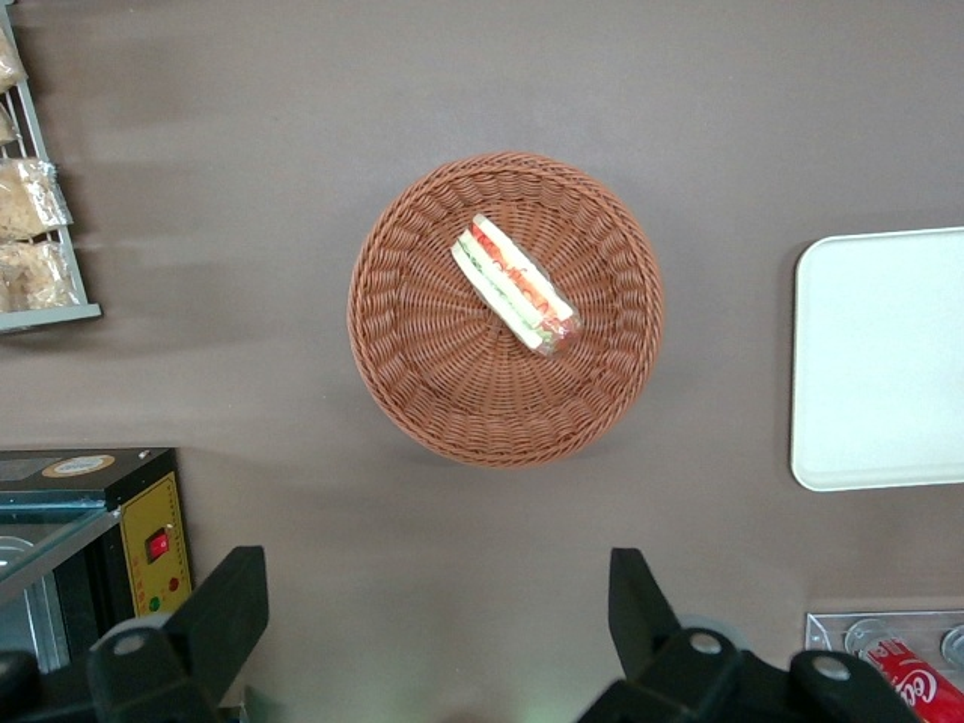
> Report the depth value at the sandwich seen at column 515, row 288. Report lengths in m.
I'd estimate 0.490 metres.
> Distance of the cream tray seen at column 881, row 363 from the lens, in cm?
Roughly 59.5 centimetres.
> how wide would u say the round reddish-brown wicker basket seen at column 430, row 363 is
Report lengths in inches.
The round reddish-brown wicker basket seen at column 430, row 363: about 11.5 inches.
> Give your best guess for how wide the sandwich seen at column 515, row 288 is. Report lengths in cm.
Around 5.1 centimetres, I'd say.
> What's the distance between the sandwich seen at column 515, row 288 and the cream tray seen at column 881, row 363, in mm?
Best guess: 400 millimetres.
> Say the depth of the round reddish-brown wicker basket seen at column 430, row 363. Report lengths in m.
Roughly 0.596 metres from the viewpoint.
